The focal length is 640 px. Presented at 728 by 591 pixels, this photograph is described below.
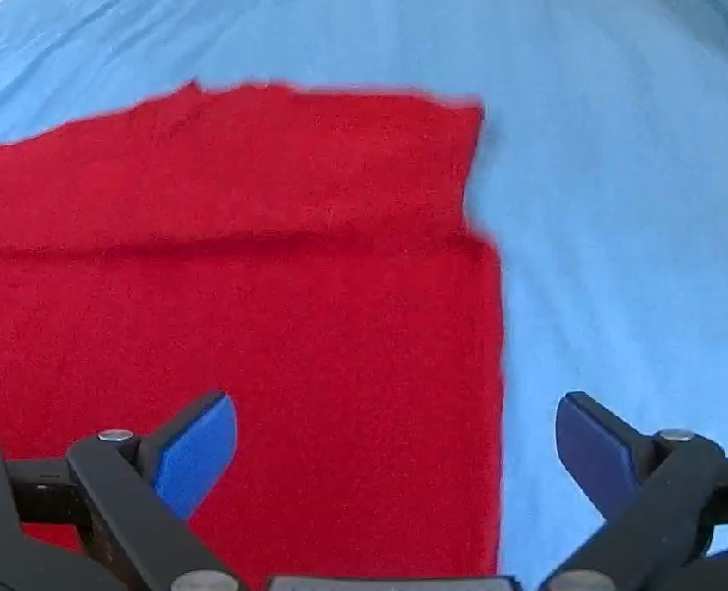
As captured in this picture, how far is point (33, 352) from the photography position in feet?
1.255

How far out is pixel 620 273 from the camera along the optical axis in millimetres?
395

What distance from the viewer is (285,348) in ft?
1.208

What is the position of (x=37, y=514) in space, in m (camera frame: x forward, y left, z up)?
(0.083, 0.049, -0.033)

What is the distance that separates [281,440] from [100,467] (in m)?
0.245

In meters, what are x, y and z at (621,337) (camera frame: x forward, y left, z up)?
(0.356, -0.152, -0.026)

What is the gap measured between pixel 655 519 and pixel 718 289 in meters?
0.362

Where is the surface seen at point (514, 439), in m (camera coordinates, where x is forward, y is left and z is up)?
(0.314, -0.076, -0.074)

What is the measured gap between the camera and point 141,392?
13.92 inches

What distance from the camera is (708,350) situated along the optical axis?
0.340m

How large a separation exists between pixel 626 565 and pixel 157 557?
2.03 inches

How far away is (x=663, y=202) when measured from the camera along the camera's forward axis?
0.441 m

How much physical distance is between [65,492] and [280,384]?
0.267 metres

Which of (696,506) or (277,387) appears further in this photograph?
(277,387)

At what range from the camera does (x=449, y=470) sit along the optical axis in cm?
29.8

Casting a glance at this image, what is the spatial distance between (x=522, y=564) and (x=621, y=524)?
218 millimetres

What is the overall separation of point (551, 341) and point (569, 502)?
10.5cm

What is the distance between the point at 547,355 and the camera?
352 millimetres

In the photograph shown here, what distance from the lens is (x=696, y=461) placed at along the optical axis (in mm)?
83
